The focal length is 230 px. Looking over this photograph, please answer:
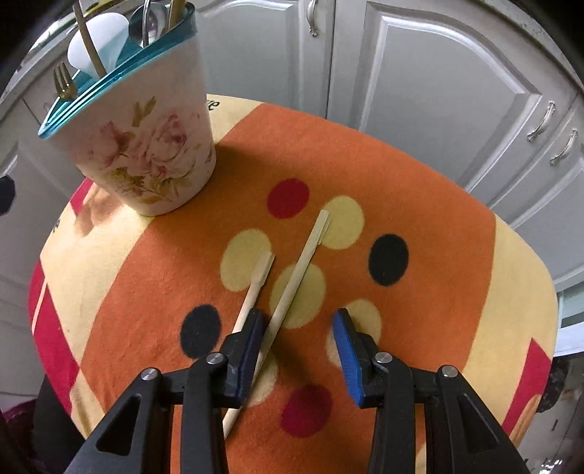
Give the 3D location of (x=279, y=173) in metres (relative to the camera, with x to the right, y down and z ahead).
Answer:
(-0.012, -0.068, 0.170)

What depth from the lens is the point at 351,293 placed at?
0.137 metres

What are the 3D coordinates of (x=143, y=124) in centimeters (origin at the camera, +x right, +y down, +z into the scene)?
(-8.1, -7.3, 8.5)

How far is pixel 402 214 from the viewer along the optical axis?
6.11 inches

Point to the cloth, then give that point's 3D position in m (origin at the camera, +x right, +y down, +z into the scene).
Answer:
[419,182], at (0.109, -0.067, 0.166)

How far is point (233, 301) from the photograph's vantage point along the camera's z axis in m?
0.137

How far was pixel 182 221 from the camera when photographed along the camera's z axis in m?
0.158

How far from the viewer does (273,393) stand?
11.7 cm

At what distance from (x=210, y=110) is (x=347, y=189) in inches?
7.52

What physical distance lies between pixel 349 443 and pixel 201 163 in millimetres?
221

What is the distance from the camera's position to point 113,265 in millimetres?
147

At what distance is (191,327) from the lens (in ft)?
0.430

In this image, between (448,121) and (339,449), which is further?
(448,121)

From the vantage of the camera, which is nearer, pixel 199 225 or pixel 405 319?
pixel 405 319

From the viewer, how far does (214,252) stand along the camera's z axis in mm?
149

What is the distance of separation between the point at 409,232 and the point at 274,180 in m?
0.110

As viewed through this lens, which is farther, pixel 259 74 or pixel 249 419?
pixel 259 74

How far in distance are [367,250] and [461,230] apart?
92mm
